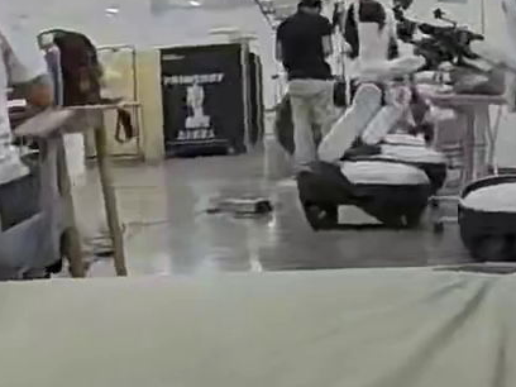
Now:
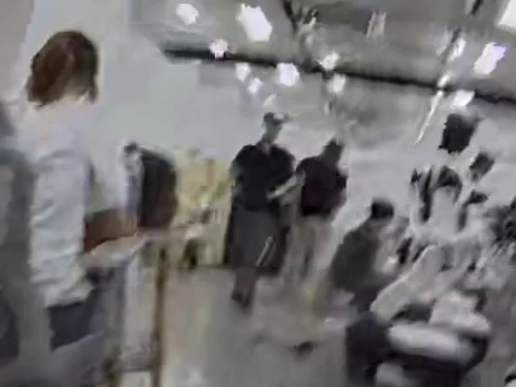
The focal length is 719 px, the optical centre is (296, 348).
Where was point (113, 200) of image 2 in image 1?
[33, 74]
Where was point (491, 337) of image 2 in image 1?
[446, 165]
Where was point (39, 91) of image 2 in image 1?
out of view
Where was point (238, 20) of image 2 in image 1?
out of view
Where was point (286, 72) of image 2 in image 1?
out of view
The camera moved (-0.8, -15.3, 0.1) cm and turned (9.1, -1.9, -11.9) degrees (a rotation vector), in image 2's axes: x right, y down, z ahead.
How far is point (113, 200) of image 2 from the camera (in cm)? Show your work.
Match in image 1: (33, 74)
Lens distortion: too large to triangulate
Depth by eye ≈ 183.9 cm
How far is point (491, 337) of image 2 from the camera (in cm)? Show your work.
Match in image 1: (446, 165)
Lens distortion: too large to triangulate
Depth by eye ≈ 407.8 cm
